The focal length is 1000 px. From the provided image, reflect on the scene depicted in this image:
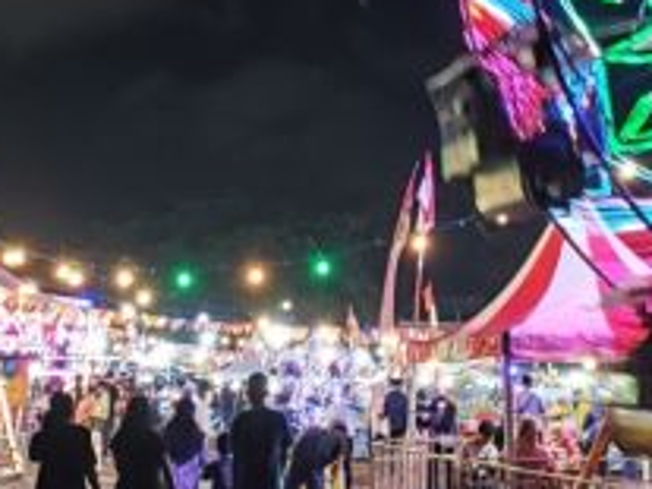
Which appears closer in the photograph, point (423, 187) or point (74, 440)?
point (74, 440)

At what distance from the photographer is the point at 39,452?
8453mm

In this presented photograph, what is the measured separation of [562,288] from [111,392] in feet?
37.9

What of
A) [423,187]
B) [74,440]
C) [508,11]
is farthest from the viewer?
[423,187]

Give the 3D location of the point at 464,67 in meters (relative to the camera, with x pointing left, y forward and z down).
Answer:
(-1.39, 9.88, -1.78)

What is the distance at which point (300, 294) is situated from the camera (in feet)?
199

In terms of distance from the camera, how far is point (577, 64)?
1105 cm

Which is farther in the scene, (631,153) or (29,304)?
(29,304)

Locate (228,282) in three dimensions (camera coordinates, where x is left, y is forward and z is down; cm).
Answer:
(605, 6204, 226)

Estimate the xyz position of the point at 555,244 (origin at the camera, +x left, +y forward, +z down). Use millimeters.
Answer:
(-2752, 11920, -15)

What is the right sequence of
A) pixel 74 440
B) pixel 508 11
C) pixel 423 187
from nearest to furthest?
1. pixel 74 440
2. pixel 508 11
3. pixel 423 187

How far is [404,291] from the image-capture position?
59273mm

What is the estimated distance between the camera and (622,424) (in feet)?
29.9

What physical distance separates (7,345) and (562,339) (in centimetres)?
1668

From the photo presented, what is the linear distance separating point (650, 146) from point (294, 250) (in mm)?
49779

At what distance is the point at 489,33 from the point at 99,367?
82.7 ft

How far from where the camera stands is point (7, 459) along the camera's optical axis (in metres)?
20.3

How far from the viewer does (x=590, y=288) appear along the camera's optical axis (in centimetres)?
1219

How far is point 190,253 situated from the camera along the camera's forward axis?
209 ft

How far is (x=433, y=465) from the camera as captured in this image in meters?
12.5

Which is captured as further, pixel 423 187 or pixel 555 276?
pixel 423 187

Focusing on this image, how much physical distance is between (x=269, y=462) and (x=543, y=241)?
5010mm

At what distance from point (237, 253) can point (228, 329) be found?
26.0m
